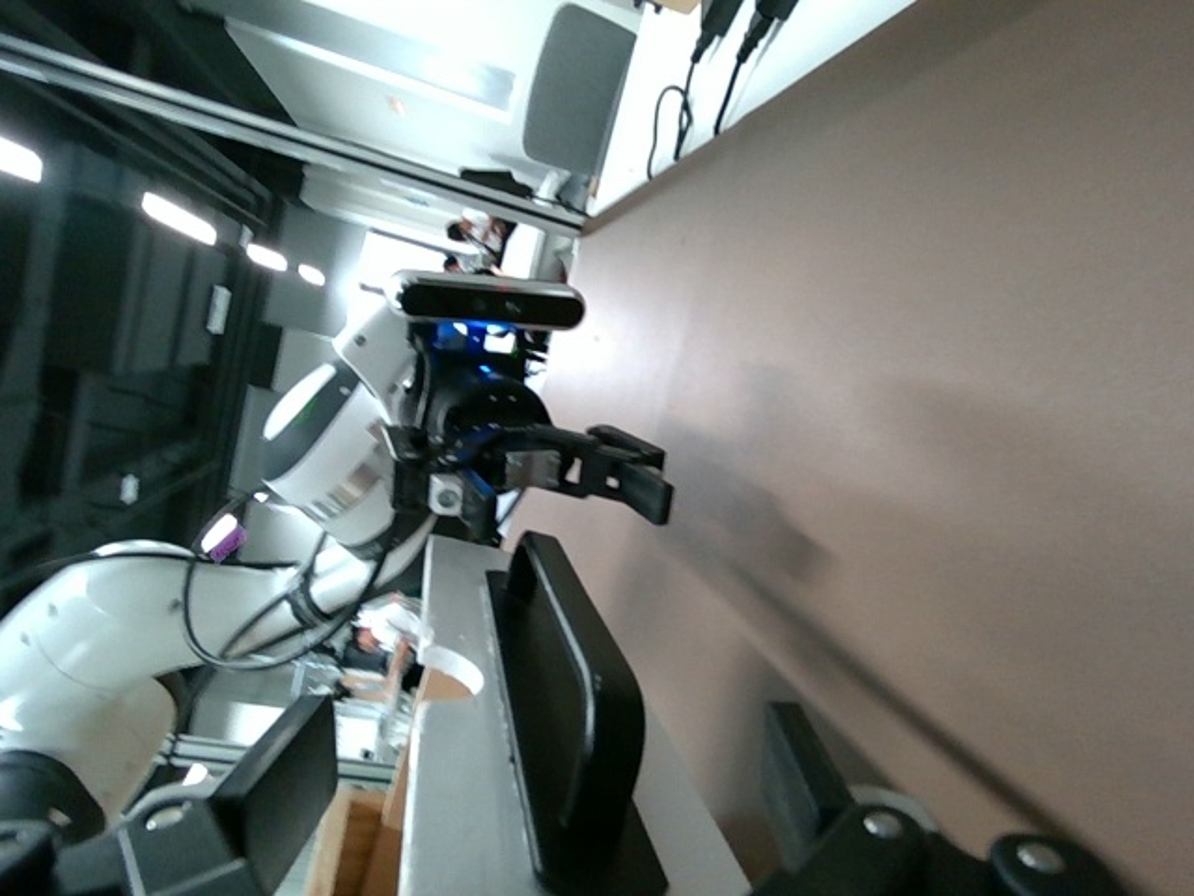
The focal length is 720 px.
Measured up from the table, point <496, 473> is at 15.8cm.
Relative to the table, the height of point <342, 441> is 24.3cm.
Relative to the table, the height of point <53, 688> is 41.1cm.
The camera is 19.8cm above the table.
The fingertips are 15.5cm off the table.
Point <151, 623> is 35.9cm above the table.
